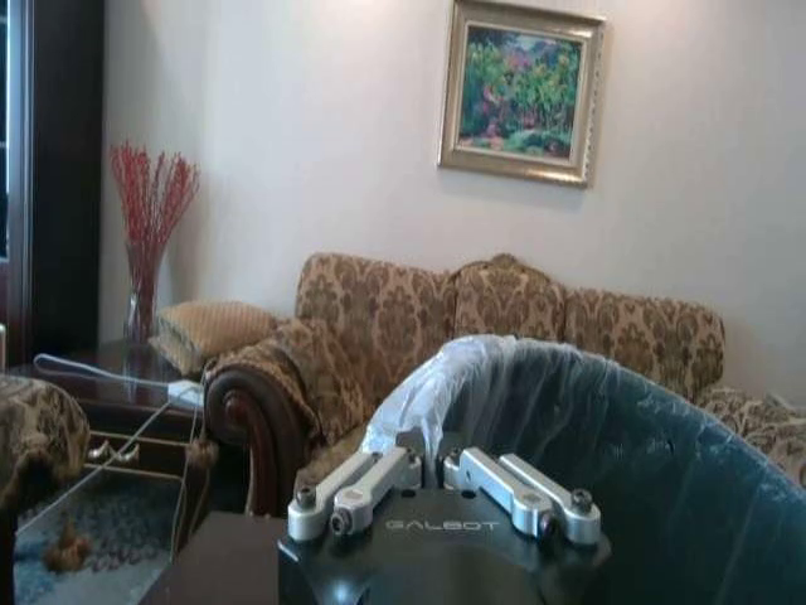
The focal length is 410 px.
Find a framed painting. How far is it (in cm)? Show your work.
Location: (522, 87)
Edges: (446, 85), (596, 98)
Size in pixels = √((596 - 446)² + (98 - 85)²) = 151 px
True size ≈ 79.8 cm
Distance from the camera = focal length · true size / size in pixels = 410 · 79.8 / 151 = 216.7 cm
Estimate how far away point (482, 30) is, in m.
2.161
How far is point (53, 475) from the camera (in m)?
0.905
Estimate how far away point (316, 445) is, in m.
1.436
